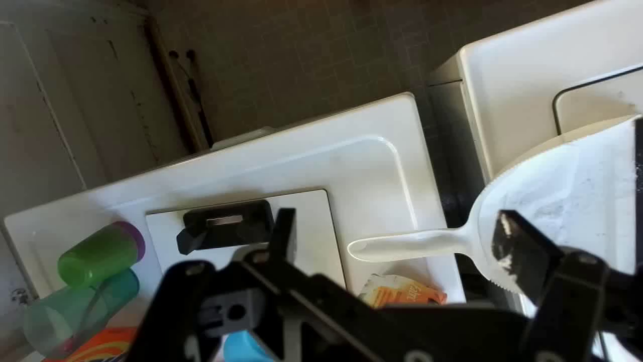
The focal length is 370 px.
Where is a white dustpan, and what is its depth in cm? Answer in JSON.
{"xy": [417, 245], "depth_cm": 43.1}
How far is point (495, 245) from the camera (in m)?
0.160
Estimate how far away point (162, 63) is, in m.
1.532
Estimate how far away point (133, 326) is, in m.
0.654
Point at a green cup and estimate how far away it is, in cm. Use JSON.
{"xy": [101, 254], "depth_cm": 54.7}
